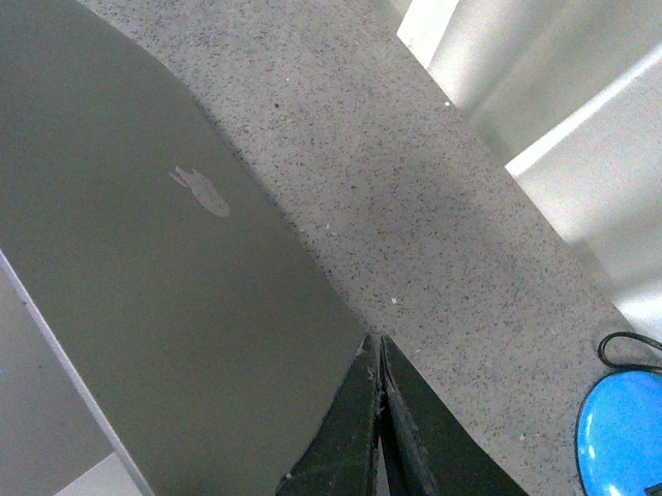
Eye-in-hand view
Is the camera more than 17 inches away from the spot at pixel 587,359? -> Nope
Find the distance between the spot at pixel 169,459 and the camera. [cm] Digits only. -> 11.1
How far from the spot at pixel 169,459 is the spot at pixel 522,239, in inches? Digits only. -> 12.9
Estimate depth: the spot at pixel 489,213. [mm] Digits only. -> 354
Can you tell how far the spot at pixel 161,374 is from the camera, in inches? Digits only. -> 4.9
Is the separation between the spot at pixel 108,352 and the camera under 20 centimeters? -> Yep
